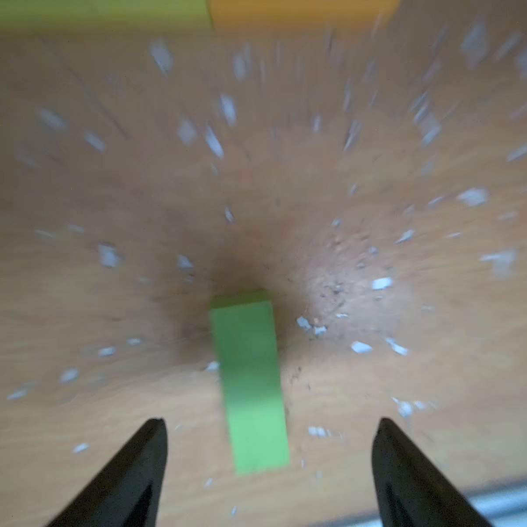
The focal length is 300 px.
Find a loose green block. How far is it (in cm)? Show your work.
Location: (250, 383)
Edge pixels: (221, 387), (280, 377)
Size in pixels = √((280 − 221)² + (387 − 377)²) = 60 px
Actual size ≈ 2.4 cm
Depth = focal length × actual size / size in pixels = 300 × 2.4 / 60 = 12.0 cm
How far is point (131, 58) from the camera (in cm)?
9.5
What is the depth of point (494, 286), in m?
0.130
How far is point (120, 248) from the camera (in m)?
0.111
